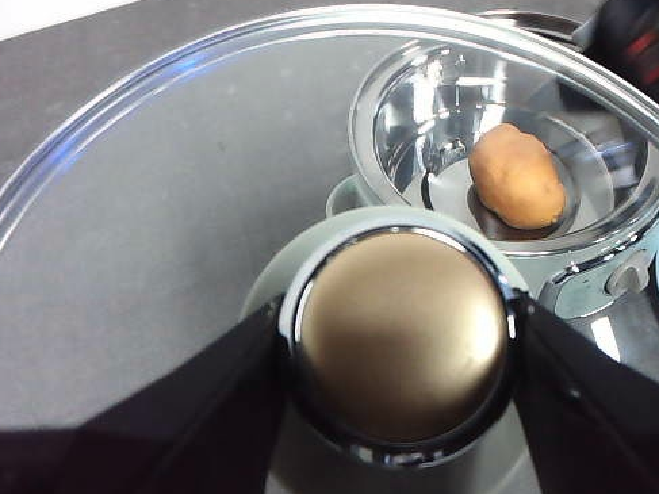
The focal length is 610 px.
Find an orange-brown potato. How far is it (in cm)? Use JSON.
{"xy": [514, 175], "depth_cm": 46.3}
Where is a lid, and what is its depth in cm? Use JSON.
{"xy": [117, 253], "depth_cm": 57.2}
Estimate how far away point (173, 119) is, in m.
0.668
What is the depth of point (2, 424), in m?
0.482
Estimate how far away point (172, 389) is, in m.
0.089
